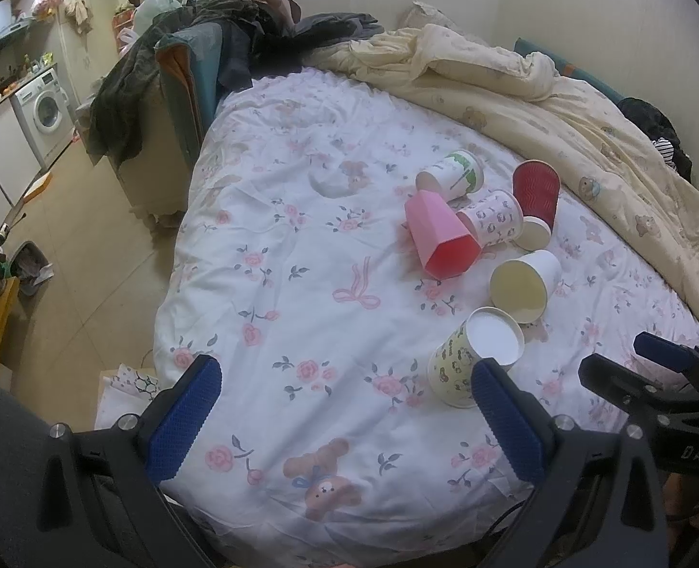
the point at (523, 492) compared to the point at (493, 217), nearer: The point at (523, 492).
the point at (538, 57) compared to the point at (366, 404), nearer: The point at (366, 404).
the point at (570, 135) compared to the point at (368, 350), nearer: The point at (368, 350).
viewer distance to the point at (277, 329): 260mm.
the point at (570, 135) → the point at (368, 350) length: 700mm.
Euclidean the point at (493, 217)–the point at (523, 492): 298mm.
